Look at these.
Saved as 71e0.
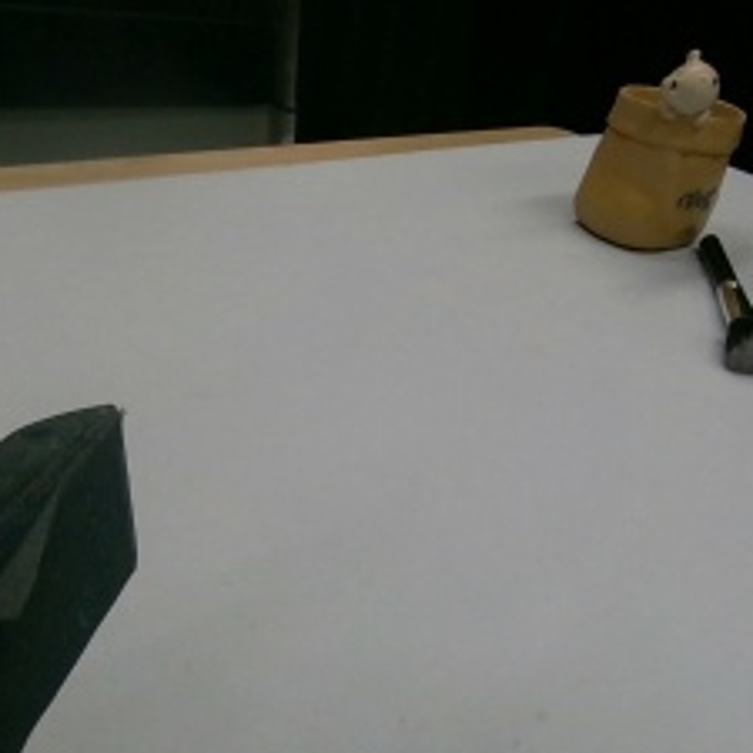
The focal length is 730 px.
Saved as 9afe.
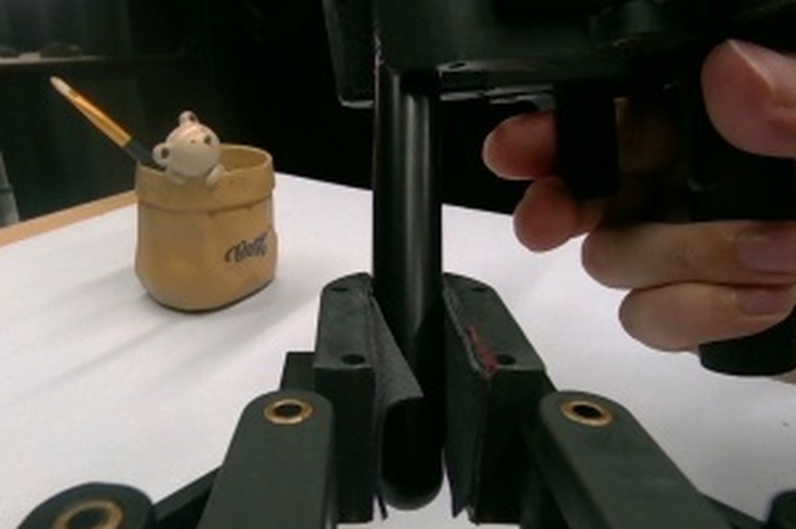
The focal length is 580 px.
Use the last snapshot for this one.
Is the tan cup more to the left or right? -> left
